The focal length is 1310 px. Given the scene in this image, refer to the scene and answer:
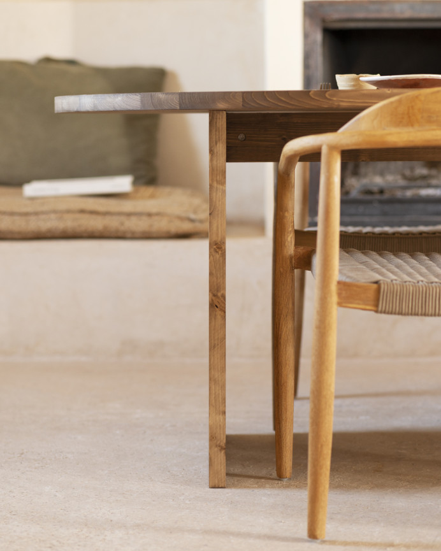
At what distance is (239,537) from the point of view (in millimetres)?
1857

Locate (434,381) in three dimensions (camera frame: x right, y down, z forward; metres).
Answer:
(0.57, 0.28, 3.50)

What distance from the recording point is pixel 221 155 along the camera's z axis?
2.14 meters

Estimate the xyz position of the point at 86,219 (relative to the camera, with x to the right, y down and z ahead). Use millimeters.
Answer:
(-406, -170, 3961)

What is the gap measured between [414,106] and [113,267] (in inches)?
91.7

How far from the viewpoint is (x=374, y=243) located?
2623 mm

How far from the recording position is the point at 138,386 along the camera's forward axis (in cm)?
341

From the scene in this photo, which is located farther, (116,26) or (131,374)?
(116,26)

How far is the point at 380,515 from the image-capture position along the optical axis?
1995mm

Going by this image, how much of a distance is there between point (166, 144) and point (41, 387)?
1864 mm

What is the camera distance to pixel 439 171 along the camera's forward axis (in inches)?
189

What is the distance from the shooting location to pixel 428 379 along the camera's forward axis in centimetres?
353

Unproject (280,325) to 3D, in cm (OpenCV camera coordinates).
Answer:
(10, 9, 227)

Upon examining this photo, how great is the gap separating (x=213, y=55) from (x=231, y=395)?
6.76 ft

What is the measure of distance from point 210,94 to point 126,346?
79.8 inches

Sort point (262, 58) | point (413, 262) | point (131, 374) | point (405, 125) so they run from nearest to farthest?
point (405, 125) → point (413, 262) → point (131, 374) → point (262, 58)

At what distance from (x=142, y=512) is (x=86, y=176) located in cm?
274

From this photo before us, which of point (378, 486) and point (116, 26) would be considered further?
point (116, 26)

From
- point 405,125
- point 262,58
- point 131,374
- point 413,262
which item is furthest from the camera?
point 262,58

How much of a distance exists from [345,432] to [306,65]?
1740mm

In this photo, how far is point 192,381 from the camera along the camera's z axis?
3.52 meters

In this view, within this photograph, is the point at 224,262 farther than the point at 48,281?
No

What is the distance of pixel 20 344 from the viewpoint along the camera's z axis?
155 inches
